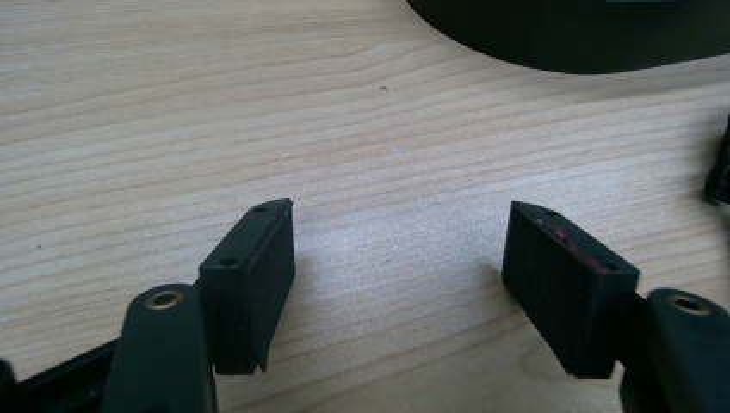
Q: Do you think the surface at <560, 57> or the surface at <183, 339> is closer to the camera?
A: surface at <183, 339>
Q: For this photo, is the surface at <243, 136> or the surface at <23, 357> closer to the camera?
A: surface at <23, 357>
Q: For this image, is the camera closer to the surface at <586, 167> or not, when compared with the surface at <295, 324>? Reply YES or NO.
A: NO
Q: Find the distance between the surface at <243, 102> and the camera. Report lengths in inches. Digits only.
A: 5.5
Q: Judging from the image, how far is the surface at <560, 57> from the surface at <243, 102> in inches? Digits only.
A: 4.8
